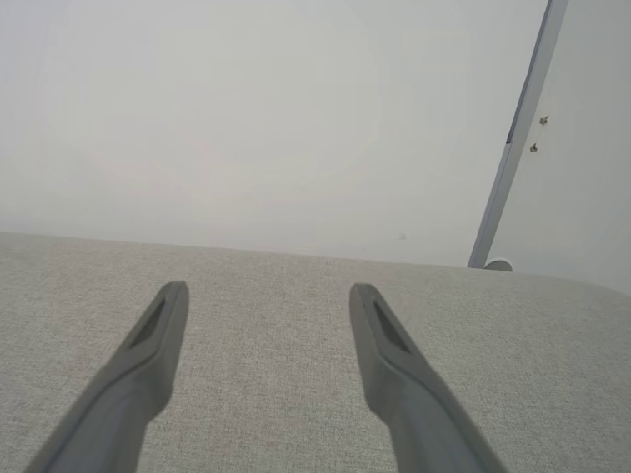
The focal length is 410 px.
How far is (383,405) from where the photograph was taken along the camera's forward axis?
0.268 feet

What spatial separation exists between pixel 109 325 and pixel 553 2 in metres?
0.556

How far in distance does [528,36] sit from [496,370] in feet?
1.178

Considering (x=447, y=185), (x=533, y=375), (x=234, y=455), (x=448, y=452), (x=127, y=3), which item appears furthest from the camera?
(x=447, y=185)

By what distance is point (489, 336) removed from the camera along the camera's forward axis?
322 mm

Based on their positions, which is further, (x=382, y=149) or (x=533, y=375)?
(x=382, y=149)

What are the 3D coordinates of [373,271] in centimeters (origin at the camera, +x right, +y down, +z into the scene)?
(5.3, 3.3, 39.1)

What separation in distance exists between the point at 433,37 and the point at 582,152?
0.268 metres

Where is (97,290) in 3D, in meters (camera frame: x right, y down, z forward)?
(-0.185, 0.047, 0.331)

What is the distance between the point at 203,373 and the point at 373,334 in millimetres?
206

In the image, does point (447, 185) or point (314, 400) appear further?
point (447, 185)

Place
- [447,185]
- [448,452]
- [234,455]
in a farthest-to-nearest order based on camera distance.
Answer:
1. [447,185]
2. [234,455]
3. [448,452]

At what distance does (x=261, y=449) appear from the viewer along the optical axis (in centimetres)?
22.3

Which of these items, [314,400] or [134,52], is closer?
[314,400]

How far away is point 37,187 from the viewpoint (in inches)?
19.57

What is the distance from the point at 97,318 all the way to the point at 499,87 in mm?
471

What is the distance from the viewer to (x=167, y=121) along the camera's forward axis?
467 millimetres

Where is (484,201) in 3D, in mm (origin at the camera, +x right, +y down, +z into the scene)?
(209, -44, 538)

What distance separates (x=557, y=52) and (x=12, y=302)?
629 mm

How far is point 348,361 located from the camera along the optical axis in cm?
28.3

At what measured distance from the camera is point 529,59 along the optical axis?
465mm

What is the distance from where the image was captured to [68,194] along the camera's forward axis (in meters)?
0.504

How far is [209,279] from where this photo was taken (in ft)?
1.164
